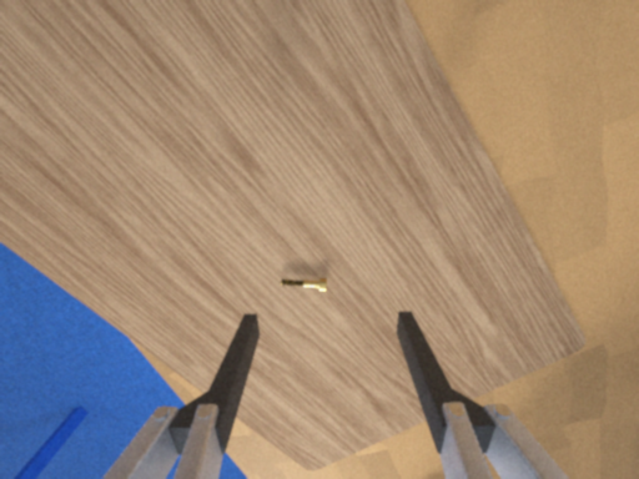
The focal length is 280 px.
forward TCP travel left to the bolt at pixel column 307, row 283: 49 millimeters
finger-to-spot at pixel column 608, row 76 gap: 203 millimeters
the bolt at pixel column 307, row 283 horizontal side vs hand: left
fingertip-nearest of the spot at pixel column 583, row 34, the spot at pixel column 268, row 33: the spot at pixel column 268, row 33
